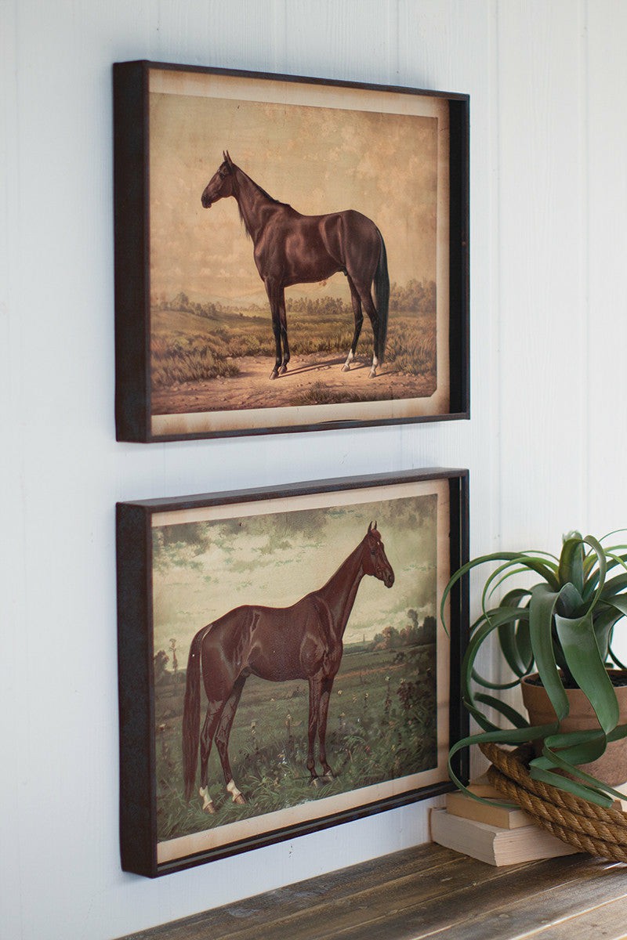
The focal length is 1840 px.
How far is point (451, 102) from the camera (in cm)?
201.5
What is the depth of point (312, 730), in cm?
193.4
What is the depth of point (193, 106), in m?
1.787
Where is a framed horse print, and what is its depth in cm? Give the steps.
Pixel: (284, 662)
Edges: (128, 870), (430, 470)
Size in the image = √((430 − 128)² + (870 − 470)²) = 501 px
True size ≈ 52.0 cm
Distance = focal length × true size / size in the image = 1840 × 52.0 / 501 = 191.0 cm
